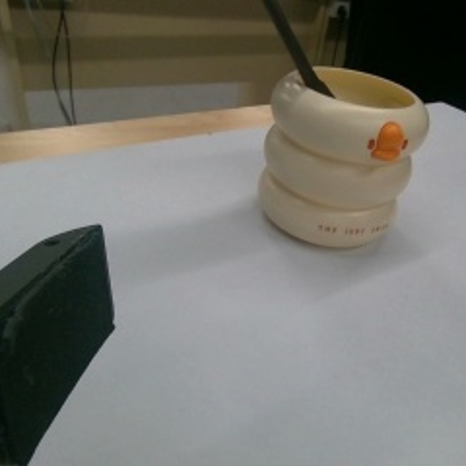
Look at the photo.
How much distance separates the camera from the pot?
Roughly 10.0 inches from the viewpoint.

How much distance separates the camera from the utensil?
Roughly 9.2 inches from the viewpoint.

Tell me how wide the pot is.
My estimate is 3.9 inches.

